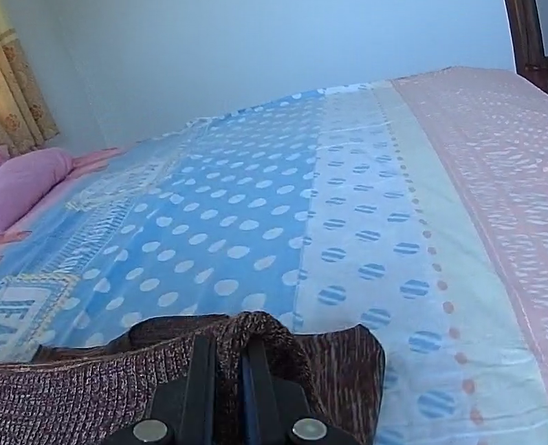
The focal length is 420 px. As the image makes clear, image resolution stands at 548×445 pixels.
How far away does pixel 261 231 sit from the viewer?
2.001ft

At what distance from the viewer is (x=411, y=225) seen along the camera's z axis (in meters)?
0.518

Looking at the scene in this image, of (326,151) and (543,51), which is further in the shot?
(543,51)

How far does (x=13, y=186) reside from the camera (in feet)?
3.664

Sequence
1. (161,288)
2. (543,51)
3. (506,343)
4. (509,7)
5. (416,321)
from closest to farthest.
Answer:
(506,343) < (416,321) < (161,288) < (509,7) < (543,51)

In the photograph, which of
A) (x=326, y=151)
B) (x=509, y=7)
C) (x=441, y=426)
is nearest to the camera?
(x=441, y=426)

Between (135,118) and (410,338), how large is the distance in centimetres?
231.9

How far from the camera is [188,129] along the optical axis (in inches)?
56.51

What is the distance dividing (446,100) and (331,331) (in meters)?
0.762

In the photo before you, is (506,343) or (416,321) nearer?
(506,343)

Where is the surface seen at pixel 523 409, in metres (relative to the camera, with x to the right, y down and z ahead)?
(0.194, 0.137, 0.257)

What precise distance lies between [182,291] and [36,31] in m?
2.138

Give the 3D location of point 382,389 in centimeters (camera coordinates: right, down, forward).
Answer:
(9.2, 13.5, 32.0)

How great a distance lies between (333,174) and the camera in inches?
28.46

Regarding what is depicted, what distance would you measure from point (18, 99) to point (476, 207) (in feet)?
6.151

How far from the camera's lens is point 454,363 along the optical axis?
320 mm

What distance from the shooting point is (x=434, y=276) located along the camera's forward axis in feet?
1.387

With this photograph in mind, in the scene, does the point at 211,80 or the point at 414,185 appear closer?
the point at 414,185

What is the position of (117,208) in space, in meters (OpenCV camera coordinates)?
(-0.329, -0.032, 0.853)

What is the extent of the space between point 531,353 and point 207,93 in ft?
7.169

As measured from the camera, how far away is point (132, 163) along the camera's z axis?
4.019 feet

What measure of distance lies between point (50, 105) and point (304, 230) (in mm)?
1896

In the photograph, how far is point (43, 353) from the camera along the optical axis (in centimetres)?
46.9
